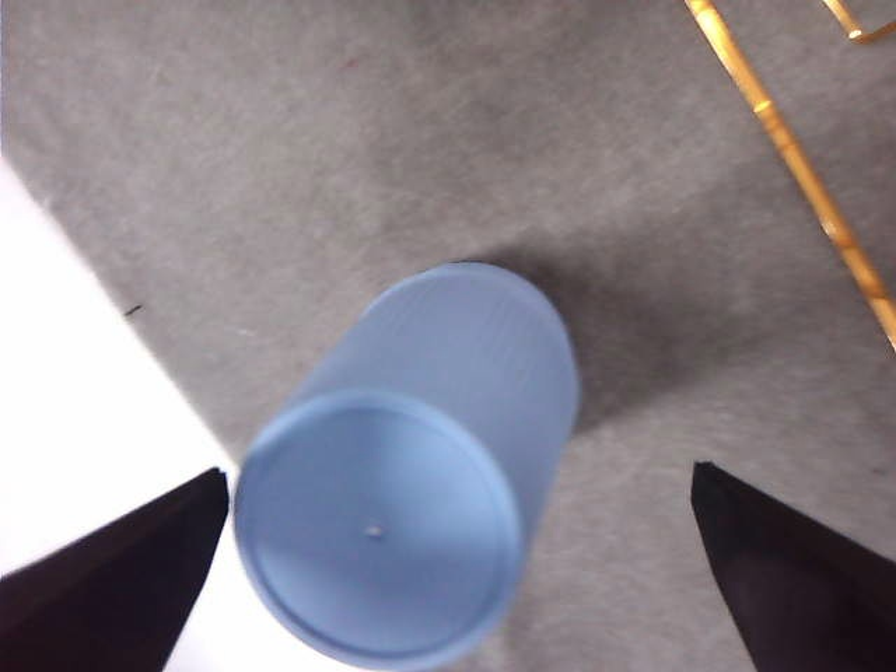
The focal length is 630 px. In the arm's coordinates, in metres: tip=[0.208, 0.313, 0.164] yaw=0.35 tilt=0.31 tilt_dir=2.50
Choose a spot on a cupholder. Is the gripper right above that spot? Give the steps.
Cupholder: pixel (434, 378)
Spot straight below the gripper: (464, 485)
Error right in the image ≈ -0.008 m
Error up in the image ≈ 0.020 m
Image right, in the arm's axes = (cos(yaw), sin(yaw)) = (cos(0.35), sin(0.35)) = (0.939, 0.343)
Image up, in the arm's axes = (-sin(yaw), cos(yaw)) = (-0.343, 0.939)
Move = error right × image right + error up × image up = -0.008 × (0.939, 0.343) + 0.020 × (-0.343, 0.939) = (-0.014, 0.016) m
New position = tip + move = (0.208, 0.313) + (-0.014, 0.016) = (0.194, 0.329) m
Distance to move = √((-0.014)² + 0.016²) = 0.021 m
Lined up (within 0.02 m)? 0.021 ≥ 0.02, so no
